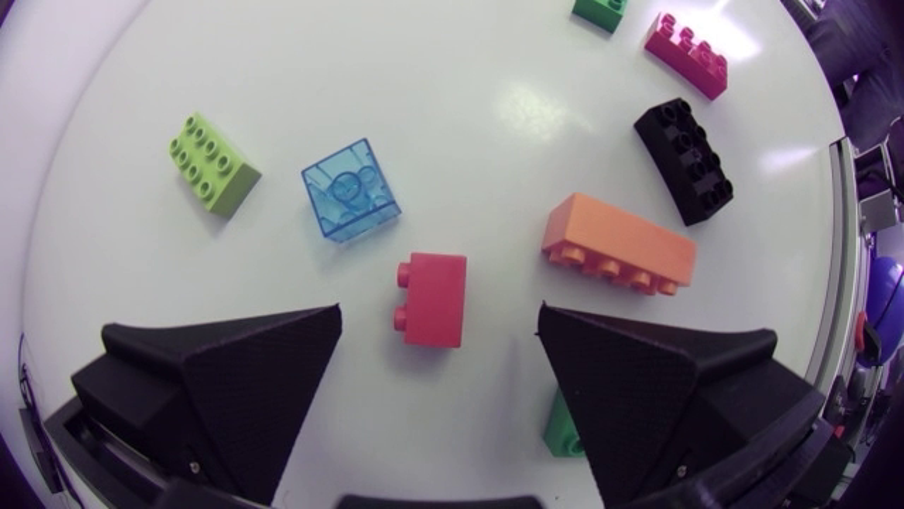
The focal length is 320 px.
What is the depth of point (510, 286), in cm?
13.4
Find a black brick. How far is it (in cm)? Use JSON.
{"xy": [685, 140], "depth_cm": 12.3}
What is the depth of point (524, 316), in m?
0.131
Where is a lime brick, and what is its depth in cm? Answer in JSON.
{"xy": [213, 164], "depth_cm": 13.2}
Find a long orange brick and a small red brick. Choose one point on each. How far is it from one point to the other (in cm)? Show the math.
Long orange brick: pixel (620, 245), depth: about 10.4 cm
Small red brick: pixel (431, 299), depth: about 10.5 cm
Gap across the image: about 7.1 cm
Depth gap = 10.5 - 10.4 = 0.1 cm
Total distance = sqrt(gap across the image^2 + depth gap^2) = sqrt(7.1^2 + 0.1^2) = 7.1 cm
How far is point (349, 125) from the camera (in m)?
0.152
